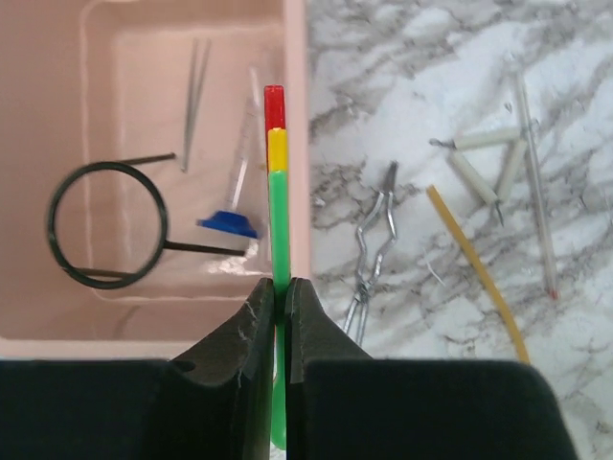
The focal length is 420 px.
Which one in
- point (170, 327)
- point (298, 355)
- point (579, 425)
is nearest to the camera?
point (298, 355)

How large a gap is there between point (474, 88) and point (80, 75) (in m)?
0.34

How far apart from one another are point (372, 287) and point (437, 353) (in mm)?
83

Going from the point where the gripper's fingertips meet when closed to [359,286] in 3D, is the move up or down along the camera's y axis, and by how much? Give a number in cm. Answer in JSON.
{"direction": "down", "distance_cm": 3.0}

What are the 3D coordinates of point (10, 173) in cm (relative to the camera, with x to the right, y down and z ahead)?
(-19.8, -3.7, 27.5)

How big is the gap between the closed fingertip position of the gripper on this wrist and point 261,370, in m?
0.07

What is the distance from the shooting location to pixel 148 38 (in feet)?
1.27

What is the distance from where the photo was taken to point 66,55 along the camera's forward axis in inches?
13.09

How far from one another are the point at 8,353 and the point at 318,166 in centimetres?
26.7

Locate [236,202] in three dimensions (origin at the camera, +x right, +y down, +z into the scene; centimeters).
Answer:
(-6.4, -2.5, 38.1)

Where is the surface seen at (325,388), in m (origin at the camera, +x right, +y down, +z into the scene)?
(0.002, 0.014, 0.036)

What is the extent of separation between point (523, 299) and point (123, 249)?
1.197 ft

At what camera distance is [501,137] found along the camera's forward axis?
0.36 m

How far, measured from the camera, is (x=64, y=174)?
0.33 m

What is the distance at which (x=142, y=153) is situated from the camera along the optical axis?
0.39 meters

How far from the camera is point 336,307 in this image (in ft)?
1.24

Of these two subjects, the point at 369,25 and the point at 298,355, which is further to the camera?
the point at 369,25

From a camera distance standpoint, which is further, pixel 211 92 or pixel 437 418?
pixel 211 92

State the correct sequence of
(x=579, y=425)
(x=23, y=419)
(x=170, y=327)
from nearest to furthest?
(x=23, y=419) < (x=170, y=327) < (x=579, y=425)

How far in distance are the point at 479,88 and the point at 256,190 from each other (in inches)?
8.57

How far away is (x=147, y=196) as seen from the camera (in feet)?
1.28

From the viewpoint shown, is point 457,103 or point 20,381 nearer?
point 20,381

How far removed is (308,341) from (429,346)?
314mm

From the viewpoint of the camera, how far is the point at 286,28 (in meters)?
0.23

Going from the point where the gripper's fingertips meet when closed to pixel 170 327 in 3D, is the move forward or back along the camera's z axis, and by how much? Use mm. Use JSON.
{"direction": "forward", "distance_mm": 127}

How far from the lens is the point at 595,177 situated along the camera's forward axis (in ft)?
1.18

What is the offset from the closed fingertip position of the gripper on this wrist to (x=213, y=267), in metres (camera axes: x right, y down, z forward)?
(-0.079, 0.014, 0.235)
